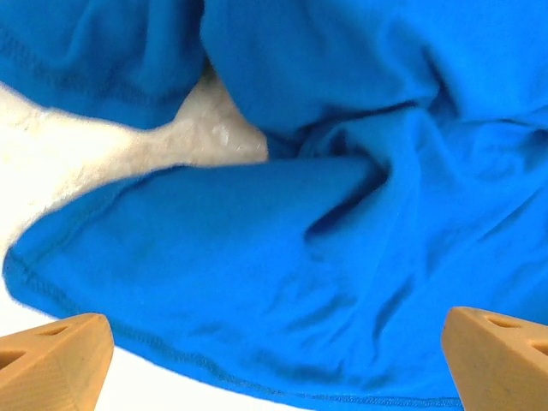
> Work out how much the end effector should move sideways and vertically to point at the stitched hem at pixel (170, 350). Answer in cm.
left: 5.5, down: 7.9
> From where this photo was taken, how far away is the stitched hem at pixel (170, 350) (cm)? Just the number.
18.0
